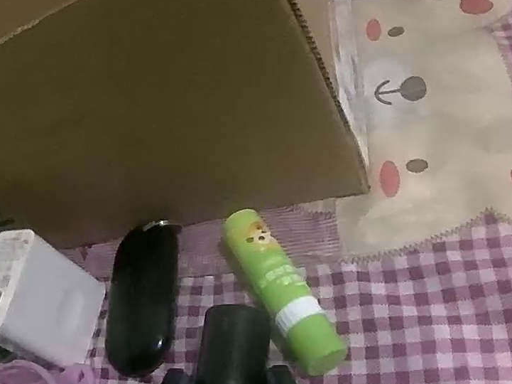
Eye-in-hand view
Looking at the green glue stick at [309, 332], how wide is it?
1.5 cm
